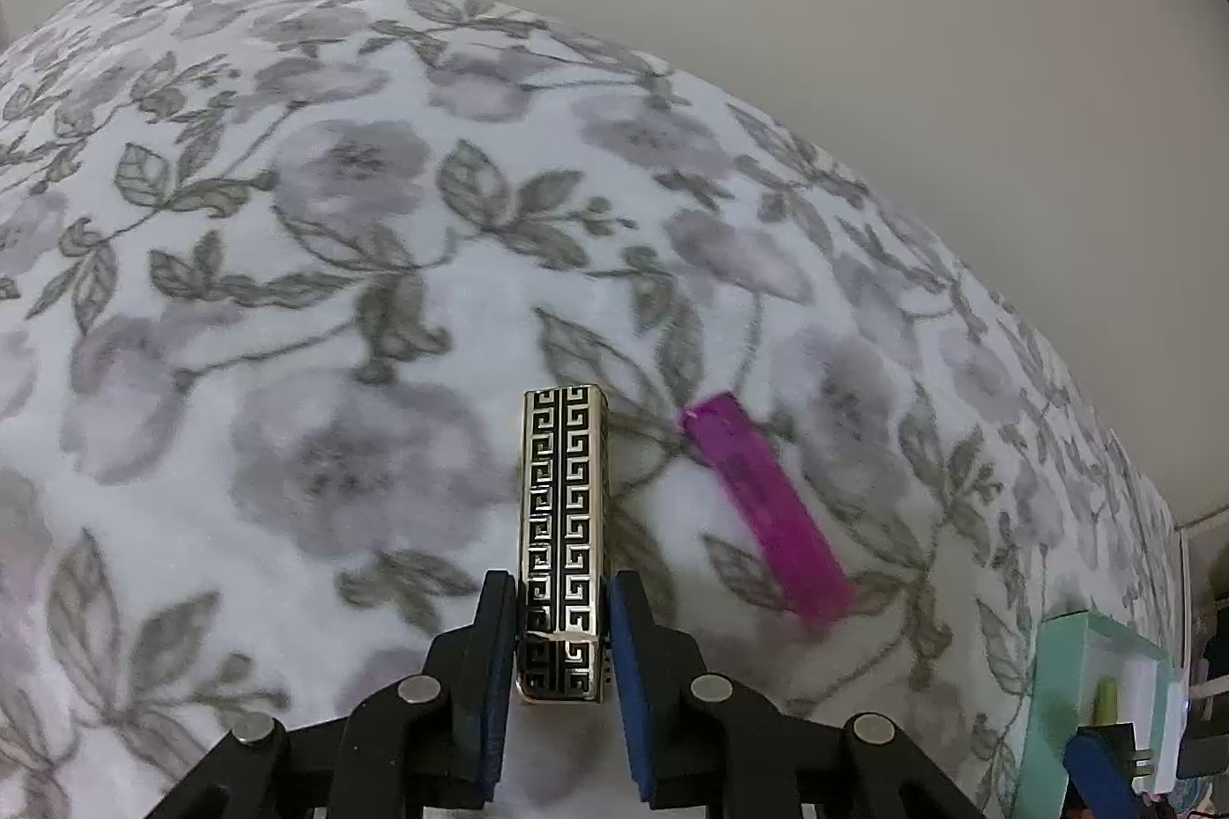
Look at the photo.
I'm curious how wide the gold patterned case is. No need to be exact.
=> 2 centimeters.
